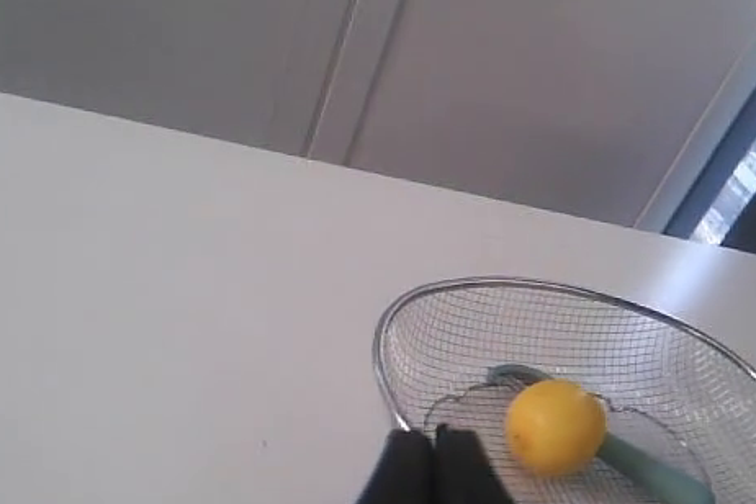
Q: Compared to 3 centimeters, is the lemon wider? True or false?
A: true
